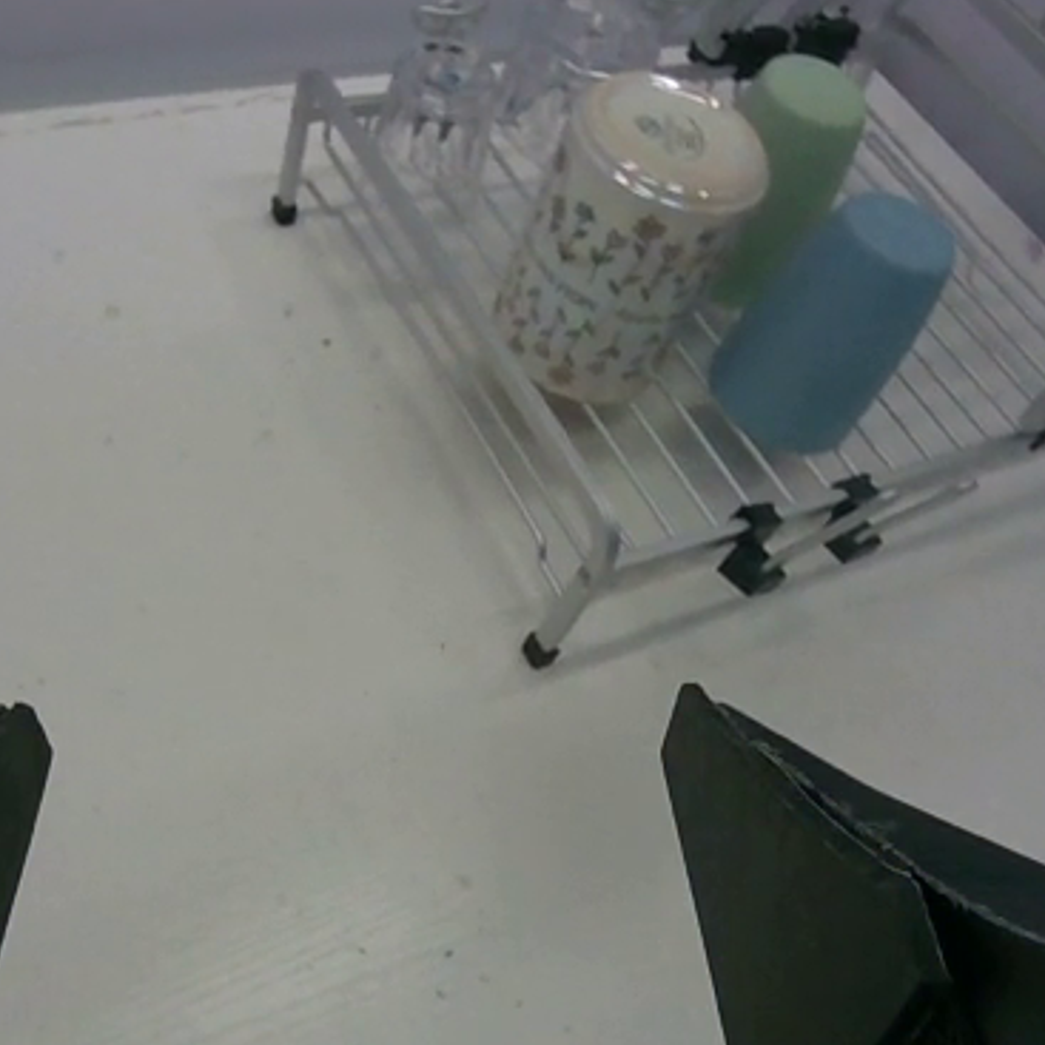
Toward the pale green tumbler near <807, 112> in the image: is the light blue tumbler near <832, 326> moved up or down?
Up.
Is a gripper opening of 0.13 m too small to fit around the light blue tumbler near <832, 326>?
No.
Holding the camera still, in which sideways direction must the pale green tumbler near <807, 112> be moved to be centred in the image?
Left.
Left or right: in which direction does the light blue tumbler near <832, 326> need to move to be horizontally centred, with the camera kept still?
Left.
